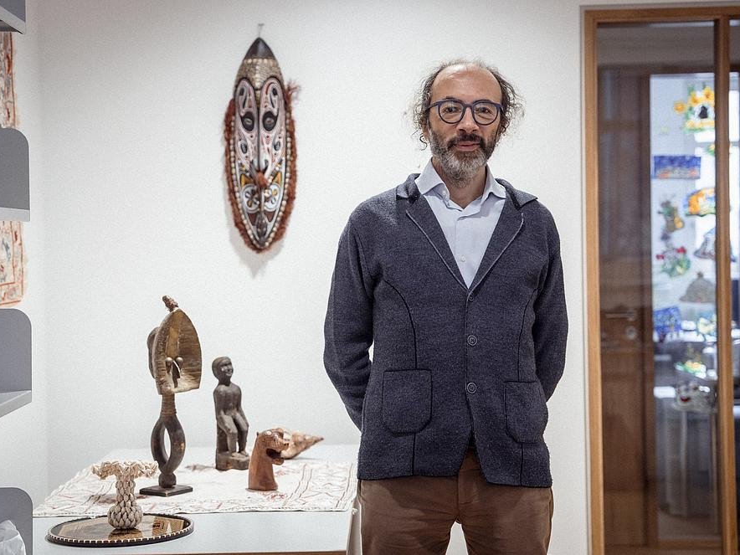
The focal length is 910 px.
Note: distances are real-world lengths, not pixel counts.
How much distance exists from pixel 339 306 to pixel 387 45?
4.81 feet

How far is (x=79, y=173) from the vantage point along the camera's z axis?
319 centimetres

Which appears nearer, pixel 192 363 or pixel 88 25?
pixel 192 363

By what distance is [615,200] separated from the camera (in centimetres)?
321

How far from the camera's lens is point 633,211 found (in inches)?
126

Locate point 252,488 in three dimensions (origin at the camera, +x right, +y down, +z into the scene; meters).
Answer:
(-0.31, 0.57, 2.43)

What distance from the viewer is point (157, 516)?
7.04 ft

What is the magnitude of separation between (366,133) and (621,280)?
1046 millimetres

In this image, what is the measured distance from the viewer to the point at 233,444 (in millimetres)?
2651

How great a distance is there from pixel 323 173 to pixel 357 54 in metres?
0.43

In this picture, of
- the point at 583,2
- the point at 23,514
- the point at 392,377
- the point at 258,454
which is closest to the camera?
the point at 23,514

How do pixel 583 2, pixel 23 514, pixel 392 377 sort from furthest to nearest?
1. pixel 583 2
2. pixel 392 377
3. pixel 23 514

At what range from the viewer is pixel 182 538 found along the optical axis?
2.03 metres

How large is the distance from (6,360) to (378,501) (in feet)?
2.59

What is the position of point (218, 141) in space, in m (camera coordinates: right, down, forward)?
(-0.53, -0.48, 3.19)

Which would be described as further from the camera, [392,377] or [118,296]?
[118,296]

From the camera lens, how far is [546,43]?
3.16m

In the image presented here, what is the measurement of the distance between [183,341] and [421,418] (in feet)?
2.72

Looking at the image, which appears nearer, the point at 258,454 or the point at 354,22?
the point at 258,454

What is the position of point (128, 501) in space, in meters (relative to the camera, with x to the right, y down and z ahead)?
(-0.54, 0.50, 2.05)

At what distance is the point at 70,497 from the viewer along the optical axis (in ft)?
7.86

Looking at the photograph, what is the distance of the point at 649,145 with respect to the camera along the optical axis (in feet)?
10.5

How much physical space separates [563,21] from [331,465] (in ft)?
5.62
